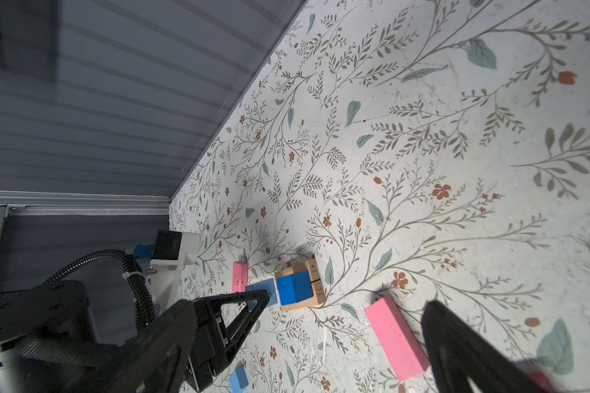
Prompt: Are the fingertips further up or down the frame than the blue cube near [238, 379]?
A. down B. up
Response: B

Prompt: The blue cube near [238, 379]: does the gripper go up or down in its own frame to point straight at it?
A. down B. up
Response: A

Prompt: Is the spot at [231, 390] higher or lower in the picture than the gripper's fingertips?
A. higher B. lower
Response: B

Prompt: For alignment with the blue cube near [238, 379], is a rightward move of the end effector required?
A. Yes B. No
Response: B

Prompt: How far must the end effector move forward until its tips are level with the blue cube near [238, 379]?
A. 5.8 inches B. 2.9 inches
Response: A

